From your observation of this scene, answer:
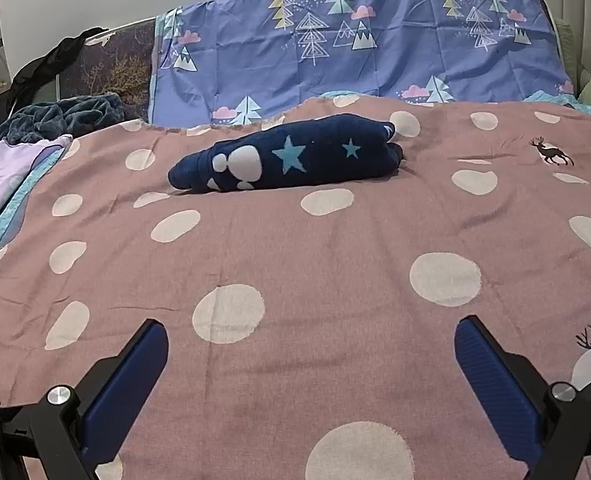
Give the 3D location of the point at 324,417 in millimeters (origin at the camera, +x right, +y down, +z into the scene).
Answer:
(19, 123, 218)

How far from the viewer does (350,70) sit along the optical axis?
0.98 metres

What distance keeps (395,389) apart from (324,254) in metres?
0.16

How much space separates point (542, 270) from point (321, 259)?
22.6 cm

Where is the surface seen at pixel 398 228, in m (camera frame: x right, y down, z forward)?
(0.112, -0.012, 0.367)

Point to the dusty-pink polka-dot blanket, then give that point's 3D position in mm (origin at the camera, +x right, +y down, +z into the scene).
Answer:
(318,285), at (21, 42, 320)

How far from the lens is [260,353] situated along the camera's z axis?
10.58 inches

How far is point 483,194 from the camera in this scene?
38.6 cm

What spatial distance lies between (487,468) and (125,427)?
8.37 inches

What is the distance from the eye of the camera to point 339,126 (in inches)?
19.11

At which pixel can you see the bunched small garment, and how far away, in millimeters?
[287, 155], 515 millimeters

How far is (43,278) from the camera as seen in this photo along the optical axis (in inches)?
16.19

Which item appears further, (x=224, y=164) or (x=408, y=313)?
(x=224, y=164)

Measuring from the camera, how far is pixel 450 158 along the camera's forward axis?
612 mm

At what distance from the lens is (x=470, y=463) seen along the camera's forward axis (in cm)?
16.9

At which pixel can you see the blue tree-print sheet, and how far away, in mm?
(363,43), 957 mm

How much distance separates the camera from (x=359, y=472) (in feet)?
0.60

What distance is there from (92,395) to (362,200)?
390mm

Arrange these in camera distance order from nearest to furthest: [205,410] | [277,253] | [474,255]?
[205,410], [474,255], [277,253]
